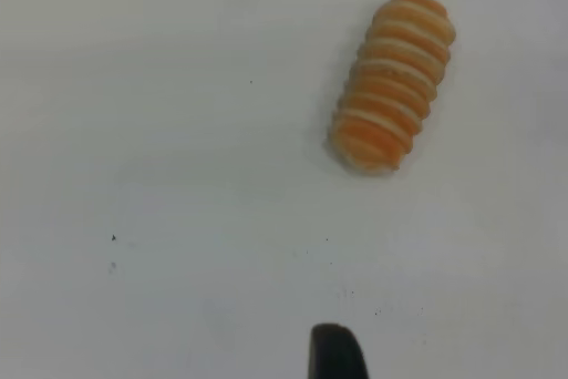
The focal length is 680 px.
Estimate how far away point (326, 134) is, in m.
0.516
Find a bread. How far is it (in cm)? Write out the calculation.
Position in the image: (396, 75)
Edge pixels: (353, 67), (433, 98)
Size in the image = sqrt((433 - 353)**2 + (98 - 67)**2) = 86 px
Physical size ~ 6.1 cm
Depth = focal length * physical size / size in the image = 680 * 6.1 / 86 = 48.2 cm
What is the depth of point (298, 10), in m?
0.555
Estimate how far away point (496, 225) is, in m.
0.485
